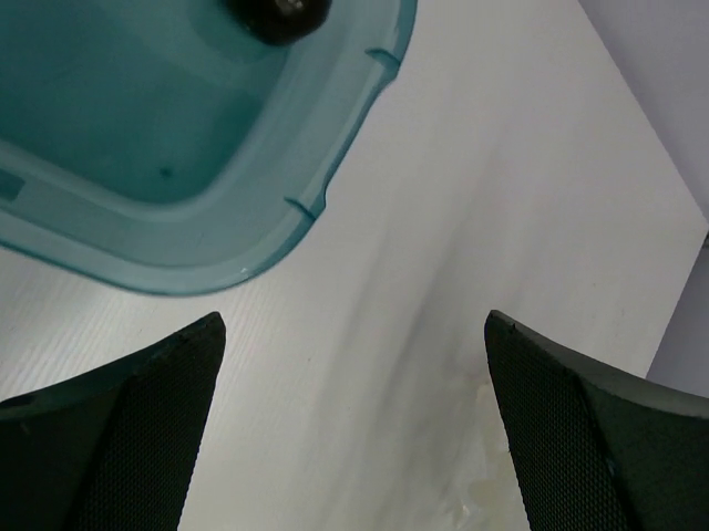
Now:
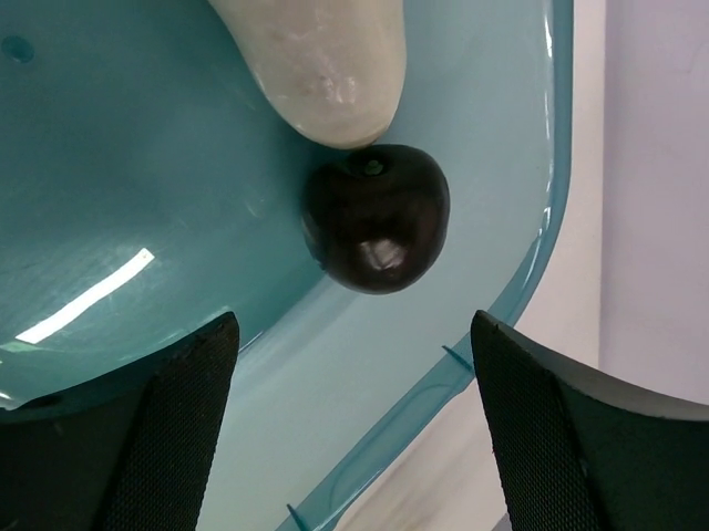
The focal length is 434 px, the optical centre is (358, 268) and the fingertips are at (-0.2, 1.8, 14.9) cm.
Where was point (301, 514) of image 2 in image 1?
[301, 201]
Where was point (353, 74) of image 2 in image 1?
out of view
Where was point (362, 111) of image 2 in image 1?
out of view
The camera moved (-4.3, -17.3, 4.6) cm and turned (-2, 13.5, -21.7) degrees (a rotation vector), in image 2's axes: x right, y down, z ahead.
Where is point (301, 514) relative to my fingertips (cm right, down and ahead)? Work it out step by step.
Same point in image 1: (301, 201)
Lens distortion: small
Without the rotation = (301, 201) rotated by (2, -13.5, 21.7) degrees = (228, 144)
Parallax in y = 144 - 514 = -370 px
Pixels from centre = 144 - 268 = -124 px
Depth = (focal length * move down - pixels from centre * move ahead) / parallax = (434 * (-17.3) - (-124) * 4.6) / (-370) = (-7508.2 - (-570.4)) / (-370) = -6937.8 / (-370) = 18.8 cm
Right of the camera = (x - centre x) * depth / focal length = (301 - 358) * 18.8 / 434 = -2.5 cm
Down from the camera = (y - centre y) * depth / focal length = (514 - 268) * 18.8 / 434 = 10.7 cm
From the fingertips = (right, down, depth) - fingertips = (-2.5, 10.7, 18.8) - (-0.2, 1.8, 14.9) = (-2.3, 8.9, 3.9) cm
Between the fingers? no
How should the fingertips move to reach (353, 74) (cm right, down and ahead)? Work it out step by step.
Same point in image 1: out of view, so can't triangulate
Depth ≈ 13.3 cm
Right of the camera = (x - centre x) * depth / focal length = (353 - 358) * 13.3 / 434 = -0.2 cm
Down from the camera = (y - centre y) * depth / focal length = (74 - 268) * 13.3 / 434 = -5.9 cm
From the fingertips = (right, down, depth) - fingertips = (-0.2, -5.9, 13.3) - (-0.2, 1.8, 14.9) = (0.0, -7.7, -1.6) cm
Between the fingers? no
